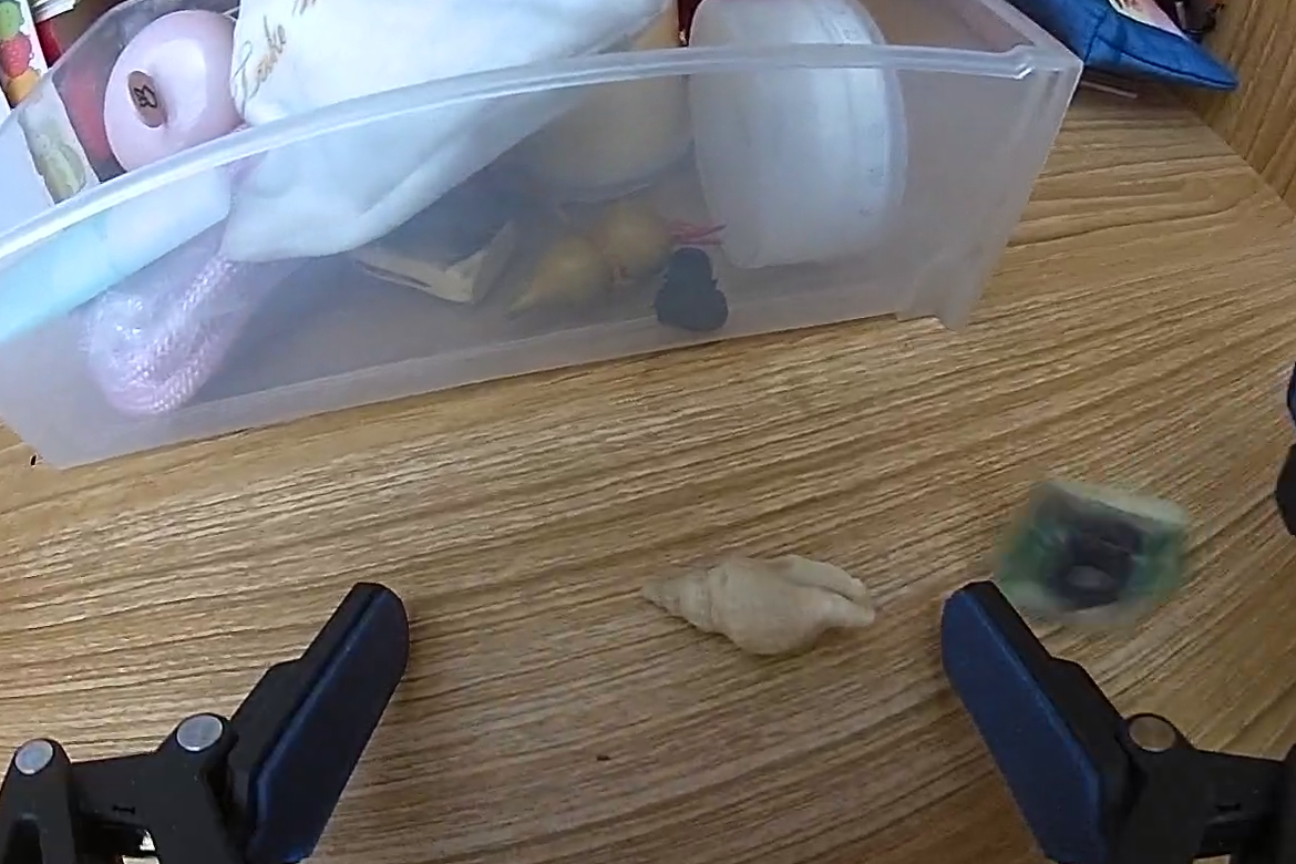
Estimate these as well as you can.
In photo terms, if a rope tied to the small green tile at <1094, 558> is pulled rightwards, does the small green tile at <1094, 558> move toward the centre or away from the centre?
away from the centre

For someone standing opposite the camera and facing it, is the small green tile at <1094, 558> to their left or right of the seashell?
left

